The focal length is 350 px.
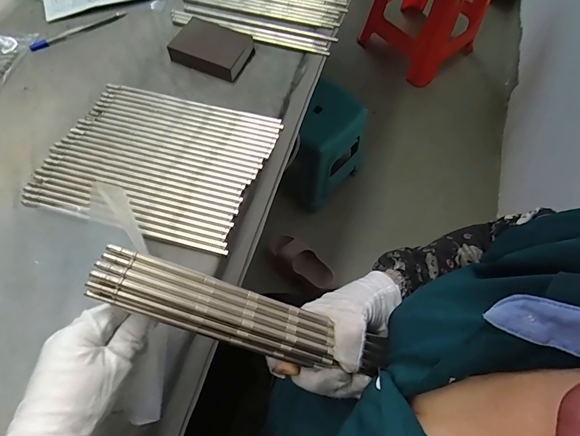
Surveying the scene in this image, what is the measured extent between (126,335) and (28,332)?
0.15 meters

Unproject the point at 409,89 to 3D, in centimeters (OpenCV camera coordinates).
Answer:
(54.2, -58.5, 157.8)

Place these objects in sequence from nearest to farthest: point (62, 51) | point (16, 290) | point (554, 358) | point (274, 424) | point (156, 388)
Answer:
point (554, 358) < point (156, 388) < point (16, 290) < point (274, 424) < point (62, 51)

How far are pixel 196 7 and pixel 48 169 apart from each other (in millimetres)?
333

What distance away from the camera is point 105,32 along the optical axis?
0.52 metres

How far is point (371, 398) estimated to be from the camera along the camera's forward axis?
0.23m

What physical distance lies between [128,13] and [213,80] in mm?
203

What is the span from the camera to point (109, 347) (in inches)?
9.62

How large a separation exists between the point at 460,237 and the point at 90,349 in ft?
1.13

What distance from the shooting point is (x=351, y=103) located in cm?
107.5

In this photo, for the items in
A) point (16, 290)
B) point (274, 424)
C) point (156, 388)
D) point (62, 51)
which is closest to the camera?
point (156, 388)

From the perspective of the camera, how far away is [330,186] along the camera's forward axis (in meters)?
1.24

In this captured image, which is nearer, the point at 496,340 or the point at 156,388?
the point at 496,340

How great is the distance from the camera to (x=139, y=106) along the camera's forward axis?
44.4 centimetres

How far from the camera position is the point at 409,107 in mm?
1521

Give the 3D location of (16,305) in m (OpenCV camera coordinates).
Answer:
(-0.269, 0.086, 0.341)

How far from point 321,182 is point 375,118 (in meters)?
0.49

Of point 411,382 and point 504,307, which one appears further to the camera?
point 411,382

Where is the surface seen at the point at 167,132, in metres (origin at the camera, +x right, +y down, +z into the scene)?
(-0.150, -0.105, 0.427)

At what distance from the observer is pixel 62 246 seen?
367 mm

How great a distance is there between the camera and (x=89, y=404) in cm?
21.9

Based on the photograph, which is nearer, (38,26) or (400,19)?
(38,26)

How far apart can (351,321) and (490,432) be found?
0.11 meters
